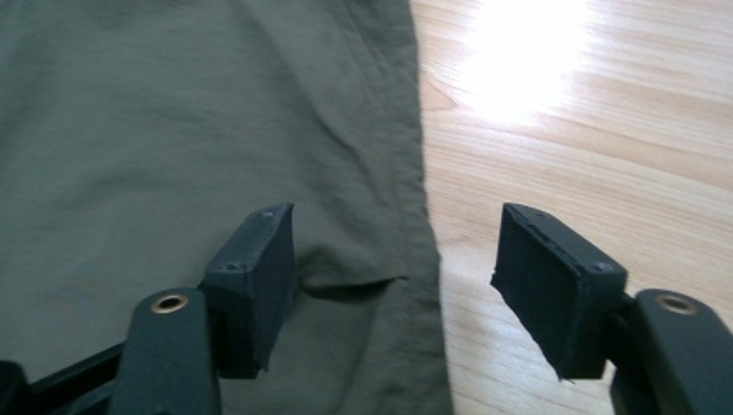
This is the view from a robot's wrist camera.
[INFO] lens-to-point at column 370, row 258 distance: 13 cm
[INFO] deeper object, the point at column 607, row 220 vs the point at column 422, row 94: the point at column 422, row 94
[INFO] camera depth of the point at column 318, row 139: 16 cm
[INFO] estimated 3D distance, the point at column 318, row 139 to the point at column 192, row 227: 6 cm
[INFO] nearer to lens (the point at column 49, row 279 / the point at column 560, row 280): the point at column 560, row 280
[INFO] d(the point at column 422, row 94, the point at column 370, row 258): 8 cm
